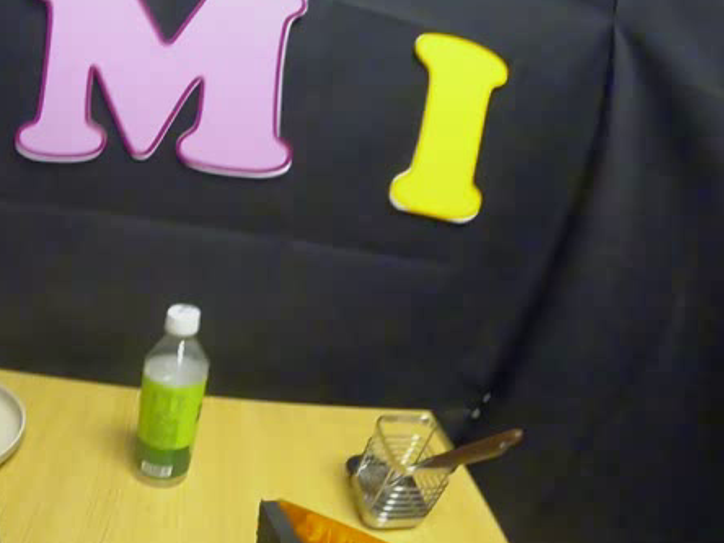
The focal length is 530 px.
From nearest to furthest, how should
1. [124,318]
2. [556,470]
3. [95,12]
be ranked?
[95,12] < [124,318] < [556,470]

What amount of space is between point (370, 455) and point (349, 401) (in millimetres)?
309

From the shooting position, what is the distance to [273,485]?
21.29 inches

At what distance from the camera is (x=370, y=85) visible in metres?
0.703

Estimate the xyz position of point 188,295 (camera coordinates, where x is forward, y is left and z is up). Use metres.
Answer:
(0.702, 0.236, -0.038)

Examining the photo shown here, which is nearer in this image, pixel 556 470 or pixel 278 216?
pixel 278 216

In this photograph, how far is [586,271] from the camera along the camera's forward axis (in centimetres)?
89.8

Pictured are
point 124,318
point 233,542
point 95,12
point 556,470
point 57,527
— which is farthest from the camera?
point 556,470

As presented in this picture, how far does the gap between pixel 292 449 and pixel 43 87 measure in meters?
0.611

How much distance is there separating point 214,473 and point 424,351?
1.445 ft

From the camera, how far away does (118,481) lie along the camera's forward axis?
0.470 metres

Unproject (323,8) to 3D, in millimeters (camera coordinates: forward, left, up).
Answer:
(648, 15, 401)

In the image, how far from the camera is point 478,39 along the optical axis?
744mm

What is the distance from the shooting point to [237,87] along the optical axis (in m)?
0.637

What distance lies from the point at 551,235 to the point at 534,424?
382 mm

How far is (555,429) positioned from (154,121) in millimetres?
878

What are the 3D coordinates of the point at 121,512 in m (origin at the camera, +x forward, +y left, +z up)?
(0.426, 0.211, -0.269)

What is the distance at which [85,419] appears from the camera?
562mm

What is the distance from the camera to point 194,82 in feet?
2.027

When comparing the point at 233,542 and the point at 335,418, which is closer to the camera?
the point at 233,542

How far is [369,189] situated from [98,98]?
1.269 ft

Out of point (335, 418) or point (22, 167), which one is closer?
point (22, 167)

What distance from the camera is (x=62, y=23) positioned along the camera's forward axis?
1.748 feet
